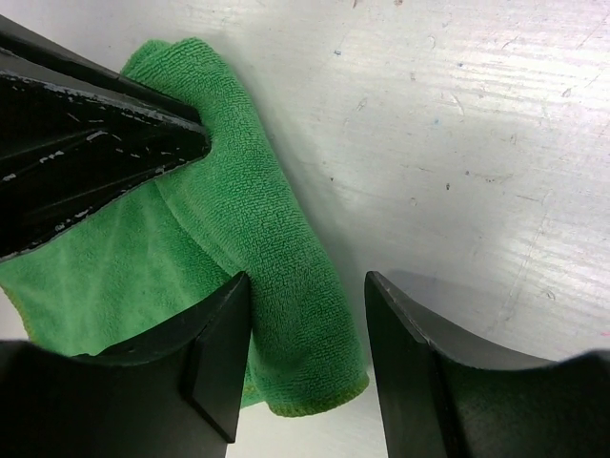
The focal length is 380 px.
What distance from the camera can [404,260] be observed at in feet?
0.503

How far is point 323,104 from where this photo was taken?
0.494ft

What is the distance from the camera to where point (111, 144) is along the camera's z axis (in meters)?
0.121

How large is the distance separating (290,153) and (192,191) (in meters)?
0.044

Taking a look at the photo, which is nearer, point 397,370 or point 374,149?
point 397,370

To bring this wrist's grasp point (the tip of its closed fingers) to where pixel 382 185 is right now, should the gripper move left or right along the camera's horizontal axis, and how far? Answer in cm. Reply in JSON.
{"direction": "right", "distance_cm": 2.9}

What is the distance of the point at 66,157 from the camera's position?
0.115 meters

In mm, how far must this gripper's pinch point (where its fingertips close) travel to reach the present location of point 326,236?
24

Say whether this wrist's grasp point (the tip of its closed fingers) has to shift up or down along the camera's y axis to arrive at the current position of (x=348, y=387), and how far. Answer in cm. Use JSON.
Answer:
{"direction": "down", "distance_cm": 4.1}

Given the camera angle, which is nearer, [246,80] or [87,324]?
[246,80]

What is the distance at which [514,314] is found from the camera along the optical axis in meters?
0.142

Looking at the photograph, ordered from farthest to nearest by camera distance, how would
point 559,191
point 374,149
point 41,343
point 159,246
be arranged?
point 41,343, point 159,246, point 374,149, point 559,191

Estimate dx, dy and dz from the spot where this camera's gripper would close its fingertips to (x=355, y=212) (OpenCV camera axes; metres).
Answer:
(0.019, -0.027, 0.007)

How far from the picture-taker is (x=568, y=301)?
133 millimetres

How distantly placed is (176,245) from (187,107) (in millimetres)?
61

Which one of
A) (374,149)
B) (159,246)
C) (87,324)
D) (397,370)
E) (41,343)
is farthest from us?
(41,343)

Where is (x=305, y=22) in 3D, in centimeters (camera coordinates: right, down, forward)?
(-0.3, -8.3, 14.5)

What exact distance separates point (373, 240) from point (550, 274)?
66 mm

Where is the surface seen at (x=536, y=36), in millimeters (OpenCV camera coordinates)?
(71, -63, 118)

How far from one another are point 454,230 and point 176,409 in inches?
4.51

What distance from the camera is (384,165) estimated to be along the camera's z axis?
14.7cm

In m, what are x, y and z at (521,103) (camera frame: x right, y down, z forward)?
(0.070, -0.044, 0.124)

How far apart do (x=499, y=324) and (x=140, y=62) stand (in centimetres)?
17.4

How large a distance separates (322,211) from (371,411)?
0.324ft

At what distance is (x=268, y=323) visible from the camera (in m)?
0.143

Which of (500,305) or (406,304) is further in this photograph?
(500,305)

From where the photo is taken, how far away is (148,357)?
6.5cm
